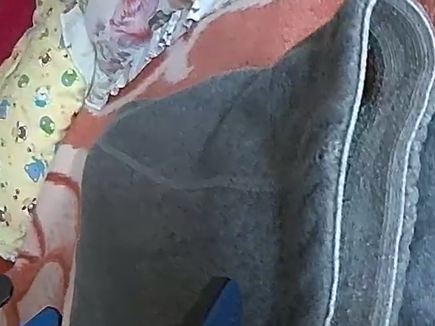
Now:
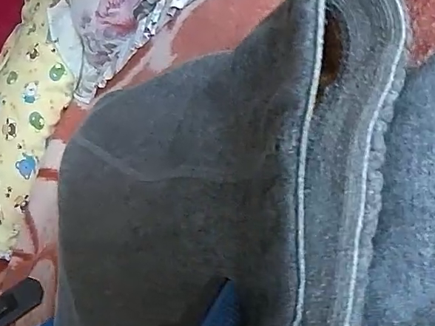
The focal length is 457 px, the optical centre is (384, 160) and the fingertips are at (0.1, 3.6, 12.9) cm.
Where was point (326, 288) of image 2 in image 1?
[367, 289]
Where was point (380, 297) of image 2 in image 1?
[415, 298]
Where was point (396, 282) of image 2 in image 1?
[428, 284]
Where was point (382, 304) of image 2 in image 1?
[416, 304]
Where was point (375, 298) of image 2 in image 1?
[410, 298]
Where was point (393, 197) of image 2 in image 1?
[426, 209]
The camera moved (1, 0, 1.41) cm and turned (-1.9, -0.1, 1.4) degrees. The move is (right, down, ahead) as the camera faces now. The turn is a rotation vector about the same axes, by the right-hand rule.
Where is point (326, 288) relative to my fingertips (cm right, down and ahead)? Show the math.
In image 1: (367, 289)
Lens distortion: small
Without the rotation = (367, 289) rotated by (1.9, 0.1, -1.4) degrees = (371, 273)
Disparity in x = 371 - 326 = 45 px
Pixels from centre = 371 - 384 = -13 px
Depth = (focal length * move right - pixels from centre * move ahead) / disparity = (457 * 1 - (-13) * 1.41) / 45 = (457 - (-18.33)) / 45 = 475.33 / 45 = 10.6 cm
Right of the camera = (x - centre x) * depth / focal length = (326 - 384) * 10.6 / 457 = -1.3 cm
Down from the camera = (y - centre y) * depth / focal length = (288 - 160) * 10.6 / 457 = 3.0 cm
From the fingertips = (right, down, depth) - fingertips = (-1.3, 3.0, 10.6) - (0.1, 3.6, 12.9) = (-1.4, -0.6, -2.3) cm
Would closing now pinch that exact spot? maybe
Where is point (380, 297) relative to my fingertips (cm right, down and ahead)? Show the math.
In image 1: (415, 298)
Lens distortion: small
Without the rotation = (415, 298) rotated by (1.9, 0.1, -1.4) degrees = (419, 281)
Disparity in x = 419 - 380 = 39 px
Pixels from centre = 419 - 384 = 35 px
Depth = (focal length * move right - pixels from centre * move ahead) / disparity = (457 * 1 - 35 * 1.41) / 39 = (457 - 49.35) / 39 = 407.65 / 39 = 10.5 cm
Right of the camera = (x - centre x) * depth / focal length = (380 - 384) * 10.5 / 457 = -0.1 cm
Down from the camera = (y - centre y) * depth / focal length = (297 - 160) * 10.5 / 457 = 3.1 cm
From the fingertips = (right, down, depth) - fingertips = (-0.1, 3.1, 10.5) - (0.1, 3.6, 12.9) = (-0.2, -0.5, -2.4) cm
Would closing now pinch that exact spot? maybe
